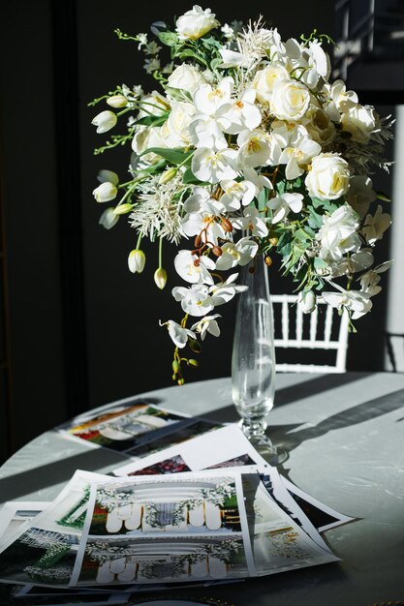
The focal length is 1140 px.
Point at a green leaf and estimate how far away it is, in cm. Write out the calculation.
Pixel: (170, 154)
Endpoints: (144, 150), (190, 157)
Span in the image = √((190 − 144)² + (157 − 150)²) = 47 px
True span ≈ 6.8 cm
Distance from the camera = focal length × true span / span in the image = 1140 × 6.8 / 47 = 164.9 cm
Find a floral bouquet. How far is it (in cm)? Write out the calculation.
Pixel: (247, 168)
Endpoints: (163, 23), (352, 325)
Span in the image = √((352 − 163)² + (325 − 23)²) = 356 px
True span ≈ 52.2 cm
Distance from the camera = focal length × true span / span in the image = 1140 × 52.2 / 356 = 167.2 cm
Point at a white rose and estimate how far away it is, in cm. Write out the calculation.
Pixel: (339, 233)
Endpoints: (330, 258), (349, 205)
Span in the image = √((349 − 330)² + (258 − 205)²) = 56 px
True span ≈ 7.9 cm
Distance from the camera = focal length × true span / span in the image = 1140 × 7.9 / 56 = 160.8 cm
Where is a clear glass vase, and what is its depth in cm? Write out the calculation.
Pixel: (255, 358)
Endpoints: (253, 261), (268, 461)
Span in the image = √((268 − 253)² + (461 − 261)²) = 201 px
True span ≈ 32.7 cm
Distance from the camera = focal length × true span / span in the image = 1140 × 32.7 / 201 = 185.5 cm
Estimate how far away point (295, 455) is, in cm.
189.5
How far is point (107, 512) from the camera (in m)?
1.685
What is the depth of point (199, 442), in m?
1.956
